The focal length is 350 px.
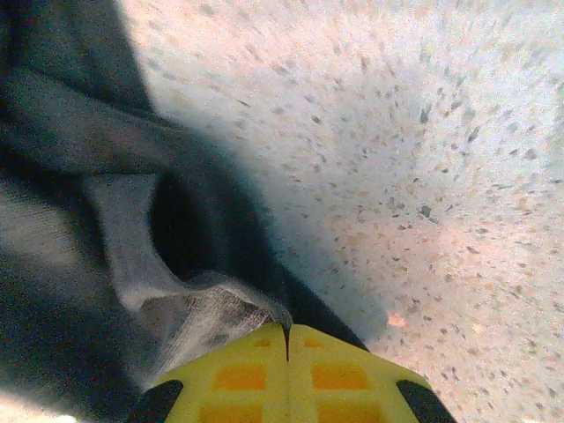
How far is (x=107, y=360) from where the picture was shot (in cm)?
12.3

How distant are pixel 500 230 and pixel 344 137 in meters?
0.060

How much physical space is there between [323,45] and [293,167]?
0.041 m

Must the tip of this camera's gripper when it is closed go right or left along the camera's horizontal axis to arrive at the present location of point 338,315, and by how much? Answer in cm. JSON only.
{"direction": "right", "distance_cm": 2.1}

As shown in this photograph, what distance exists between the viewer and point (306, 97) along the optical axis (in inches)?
4.59

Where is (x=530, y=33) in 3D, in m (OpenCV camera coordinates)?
(0.070, -0.052, 0.097)

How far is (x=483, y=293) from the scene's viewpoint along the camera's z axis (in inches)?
4.75

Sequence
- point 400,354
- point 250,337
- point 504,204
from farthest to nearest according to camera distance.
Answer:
point 400,354 → point 504,204 → point 250,337

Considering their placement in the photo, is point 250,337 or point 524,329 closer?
point 250,337

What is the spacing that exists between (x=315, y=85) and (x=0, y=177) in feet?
0.348

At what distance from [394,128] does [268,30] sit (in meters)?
0.053

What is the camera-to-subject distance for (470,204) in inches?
4.47

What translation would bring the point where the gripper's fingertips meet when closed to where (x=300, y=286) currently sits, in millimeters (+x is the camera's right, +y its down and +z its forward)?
(6, -6, 44)

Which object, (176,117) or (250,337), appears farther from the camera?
(176,117)

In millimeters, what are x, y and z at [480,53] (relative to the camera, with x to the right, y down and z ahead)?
(59, -48, 101)

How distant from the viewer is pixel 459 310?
125 mm

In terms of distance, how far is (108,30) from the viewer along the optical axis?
0.125 m

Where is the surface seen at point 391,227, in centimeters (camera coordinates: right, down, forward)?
(3.8, 0.5, 12.2)

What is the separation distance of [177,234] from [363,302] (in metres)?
0.074

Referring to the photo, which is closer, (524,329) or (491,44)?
(491,44)

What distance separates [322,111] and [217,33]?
4.5 cm

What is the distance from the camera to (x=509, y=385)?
128 mm

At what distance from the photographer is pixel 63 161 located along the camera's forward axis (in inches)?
4.87

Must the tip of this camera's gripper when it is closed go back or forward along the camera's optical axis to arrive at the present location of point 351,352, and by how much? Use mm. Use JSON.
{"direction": "back", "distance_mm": 20}

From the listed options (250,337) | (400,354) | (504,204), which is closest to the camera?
(250,337)

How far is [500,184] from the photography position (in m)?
0.110

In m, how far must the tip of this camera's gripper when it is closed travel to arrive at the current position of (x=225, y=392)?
0.035
